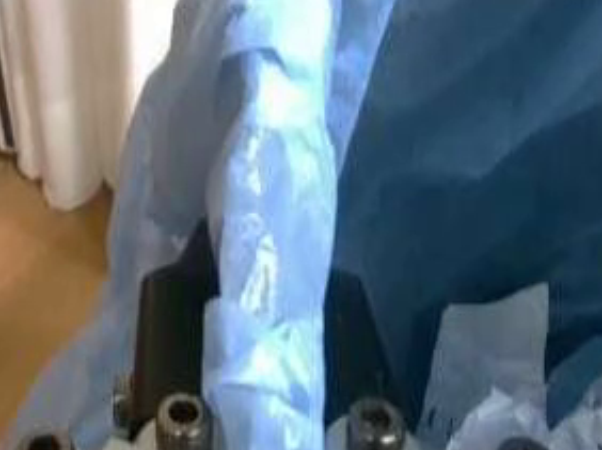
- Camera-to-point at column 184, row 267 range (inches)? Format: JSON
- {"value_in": 4.6}
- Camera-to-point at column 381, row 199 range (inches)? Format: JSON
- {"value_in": 9.6}
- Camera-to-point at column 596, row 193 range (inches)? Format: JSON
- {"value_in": 9.7}
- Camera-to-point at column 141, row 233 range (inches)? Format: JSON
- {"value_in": 5.6}
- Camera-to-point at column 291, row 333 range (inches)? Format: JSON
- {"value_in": 3.8}
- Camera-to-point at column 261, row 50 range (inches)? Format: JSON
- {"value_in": 4.3}
